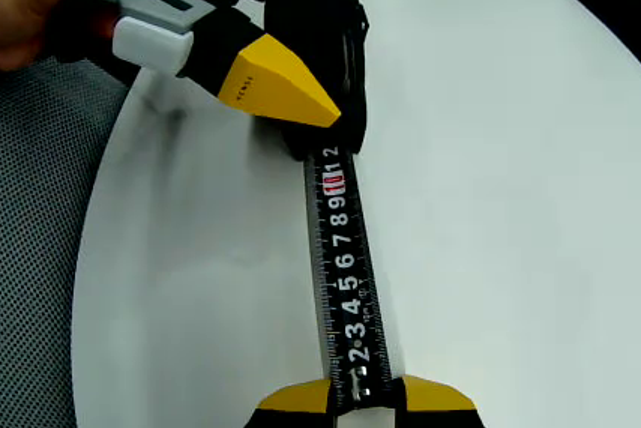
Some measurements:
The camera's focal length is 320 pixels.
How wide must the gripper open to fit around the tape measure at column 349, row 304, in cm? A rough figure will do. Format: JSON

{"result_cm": 2}

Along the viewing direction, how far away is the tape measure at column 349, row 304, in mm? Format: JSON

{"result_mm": 118}

